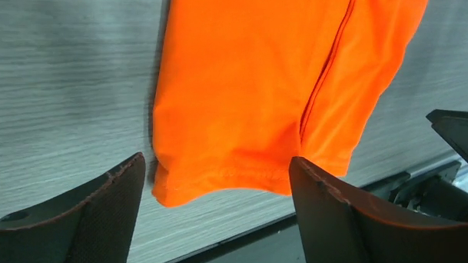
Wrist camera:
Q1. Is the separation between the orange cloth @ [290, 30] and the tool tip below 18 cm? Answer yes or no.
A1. yes

